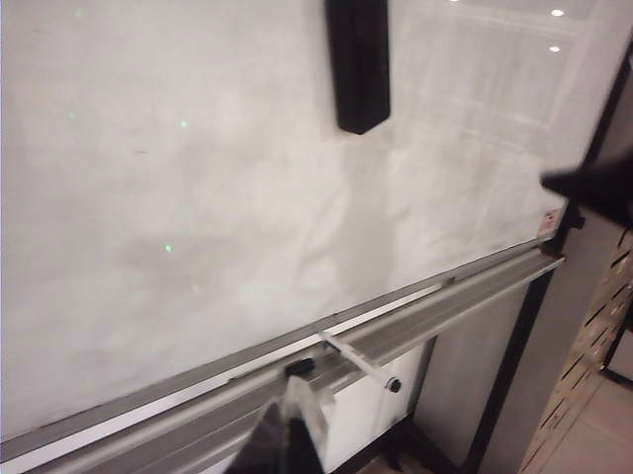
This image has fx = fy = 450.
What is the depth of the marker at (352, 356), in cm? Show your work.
Real span ≈ 11.5 cm
Edges: (319, 333), (399, 388)
Apparent span = sqrt((399 - 319)^2 + (388 - 333)^2) = 97 px
Distance from the camera = focal length * real span / apparent span = 450 * 11.5 / 97 = 53.4 cm
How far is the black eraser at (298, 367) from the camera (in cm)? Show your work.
Real span ≈ 3.6 cm
Edges: (284, 373), (313, 363)
Apparent span = sqrt((313 - 284)^2 + (373 - 363)^2) = 31 px
Distance from the camera = focal length * real span / apparent span = 450 * 3.6 / 31 = 52.3 cm
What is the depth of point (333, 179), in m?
0.456
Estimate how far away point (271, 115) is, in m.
0.365
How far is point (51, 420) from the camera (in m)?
0.347
